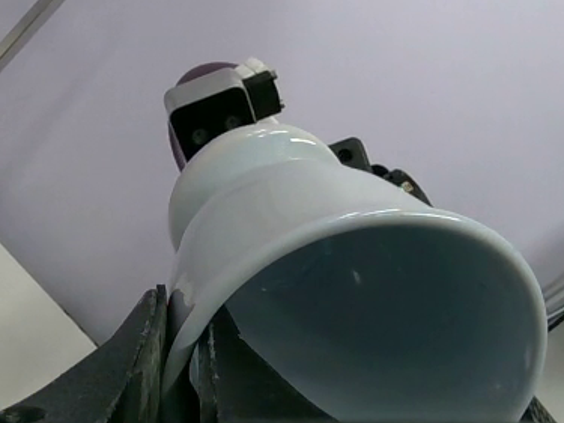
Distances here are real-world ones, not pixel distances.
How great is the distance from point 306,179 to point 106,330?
2.276 ft

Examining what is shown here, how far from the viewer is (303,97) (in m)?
0.721

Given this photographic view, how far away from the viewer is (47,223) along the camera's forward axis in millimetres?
745

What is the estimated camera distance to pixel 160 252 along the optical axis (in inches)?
29.71

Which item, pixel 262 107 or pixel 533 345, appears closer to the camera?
pixel 533 345

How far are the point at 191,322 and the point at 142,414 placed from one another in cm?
2.4

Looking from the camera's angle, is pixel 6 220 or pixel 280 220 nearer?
pixel 280 220

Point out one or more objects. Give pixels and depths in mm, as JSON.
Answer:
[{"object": "mug wall", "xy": [331, 273], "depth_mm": 191}]

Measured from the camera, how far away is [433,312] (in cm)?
16.4

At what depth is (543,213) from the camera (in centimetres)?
75.0

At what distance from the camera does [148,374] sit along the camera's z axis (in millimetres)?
99

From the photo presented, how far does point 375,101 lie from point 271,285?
0.561 metres

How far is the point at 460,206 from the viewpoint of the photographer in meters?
0.748

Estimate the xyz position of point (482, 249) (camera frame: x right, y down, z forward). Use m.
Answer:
(0.045, 0.009, 0.138)

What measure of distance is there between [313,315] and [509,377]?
0.063 metres

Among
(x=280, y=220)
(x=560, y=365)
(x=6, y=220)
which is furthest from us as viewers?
(x=560, y=365)

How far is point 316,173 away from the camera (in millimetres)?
150

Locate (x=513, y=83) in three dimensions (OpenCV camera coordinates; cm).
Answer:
(26.5, -14.7, 71.9)
